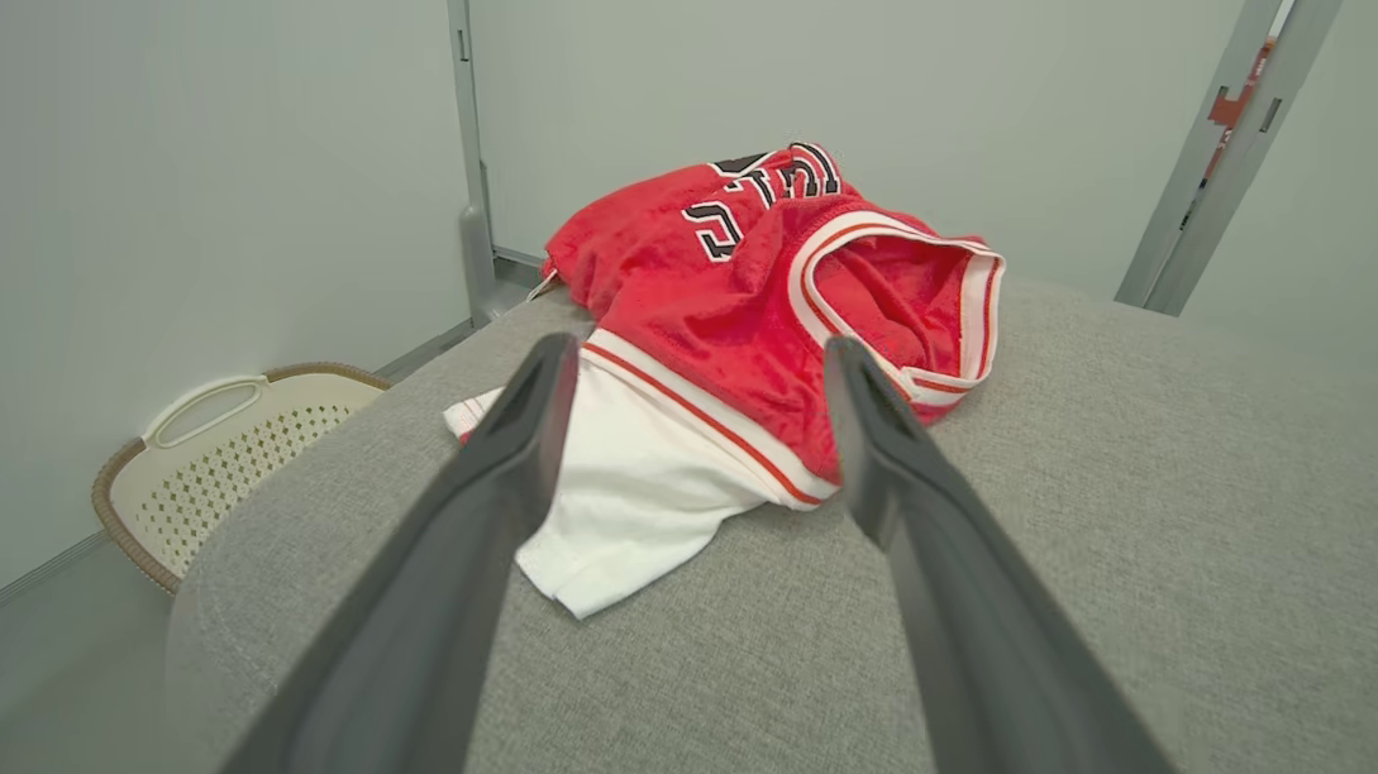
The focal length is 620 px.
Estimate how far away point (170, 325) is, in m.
0.529
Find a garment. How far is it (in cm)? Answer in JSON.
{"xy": [735, 261], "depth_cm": 29.3}
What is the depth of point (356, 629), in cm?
5.7
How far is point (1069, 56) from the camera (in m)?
0.651
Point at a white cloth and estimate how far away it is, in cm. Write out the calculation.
Position in the image: (651, 482)
Edge pixels: (544, 594), (681, 420)
Apparent size = √((681 - 544)² + (594 - 420)²) = 221 px
True size ≈ 8.5 cm
Distance from the camera = focal length × true size / apparent size = 620 × 8.5 / 221 = 23.8 cm
